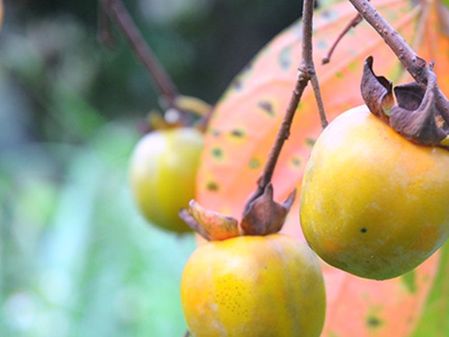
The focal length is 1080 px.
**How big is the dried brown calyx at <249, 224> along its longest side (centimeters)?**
3.5 cm

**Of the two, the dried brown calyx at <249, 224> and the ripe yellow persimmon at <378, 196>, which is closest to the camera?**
the ripe yellow persimmon

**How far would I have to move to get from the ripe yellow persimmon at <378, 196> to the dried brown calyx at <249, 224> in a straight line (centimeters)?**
7.1 cm

